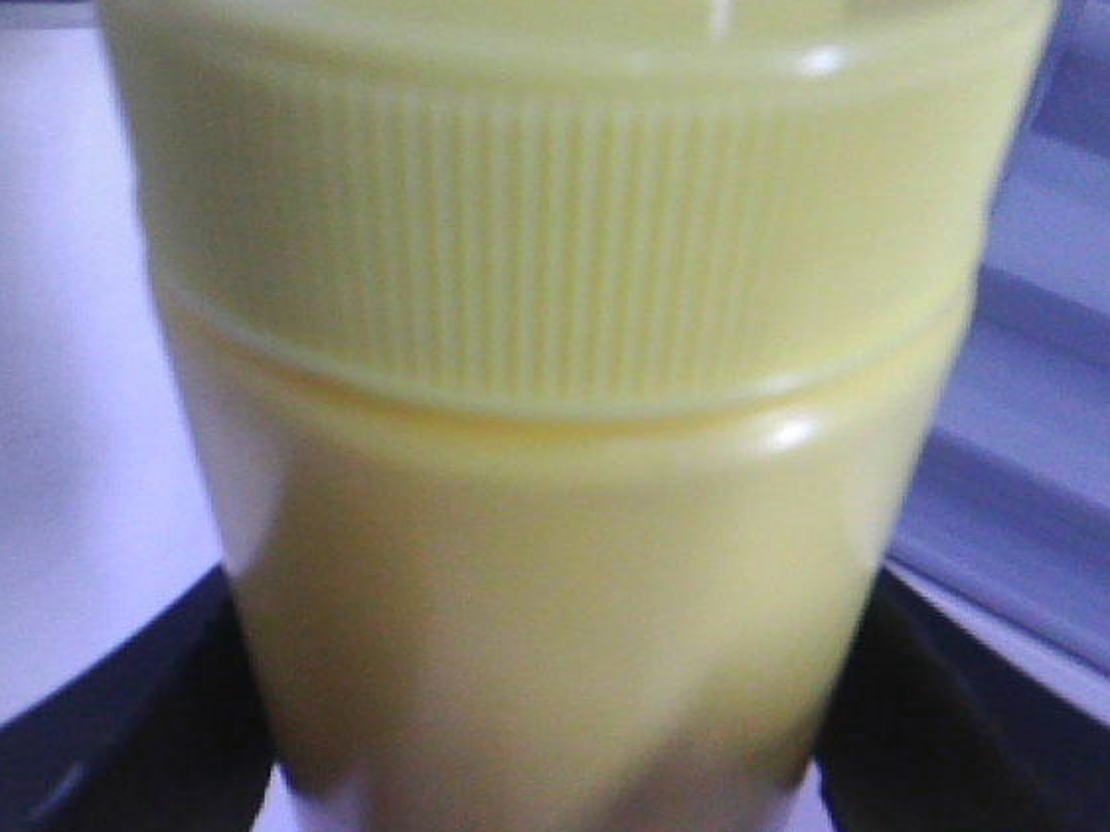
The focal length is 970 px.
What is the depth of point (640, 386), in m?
0.06
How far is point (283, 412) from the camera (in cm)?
6.4
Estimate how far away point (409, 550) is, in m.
0.07
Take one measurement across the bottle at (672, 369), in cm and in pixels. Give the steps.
True size ≈ 6.6 cm
Endpoints: (176, 369), (947, 369)
Size in pixels = 947 − 176 = 771 px
